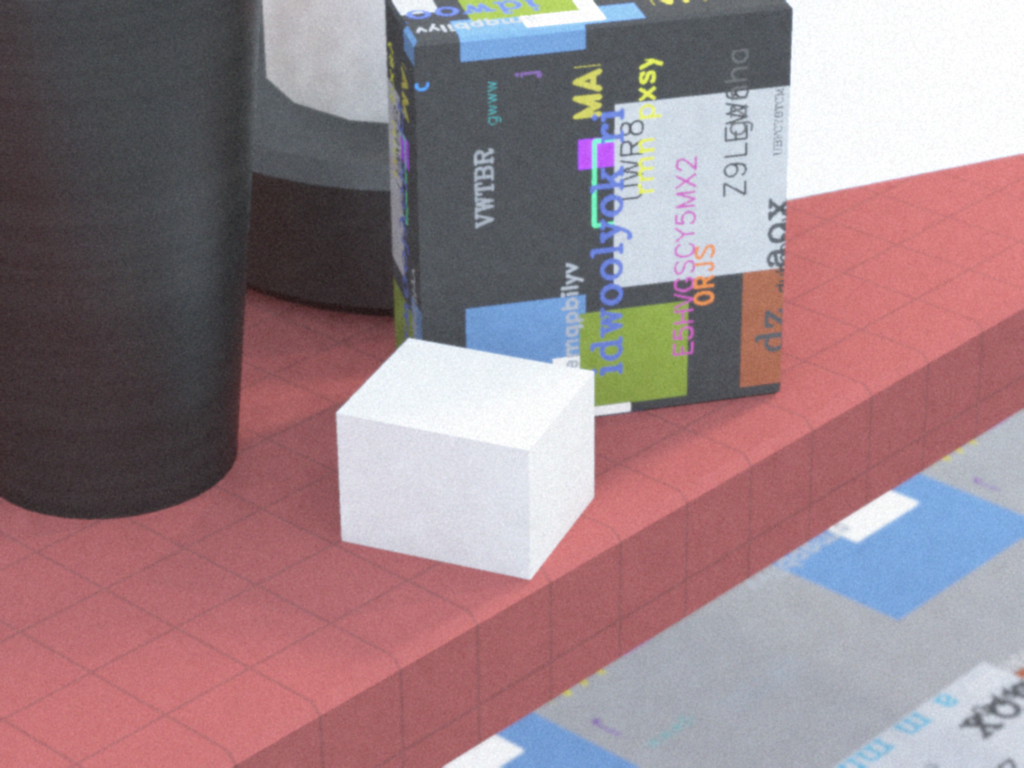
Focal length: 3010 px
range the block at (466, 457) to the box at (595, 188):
6.7 centimetres
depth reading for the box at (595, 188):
57.4 centimetres
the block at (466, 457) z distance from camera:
53.7 centimetres
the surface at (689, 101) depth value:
57.0 centimetres
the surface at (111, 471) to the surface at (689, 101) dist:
12.9 centimetres
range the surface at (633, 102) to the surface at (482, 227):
3.7 centimetres
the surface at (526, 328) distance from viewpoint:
58.4 centimetres
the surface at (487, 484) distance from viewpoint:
53.8 centimetres
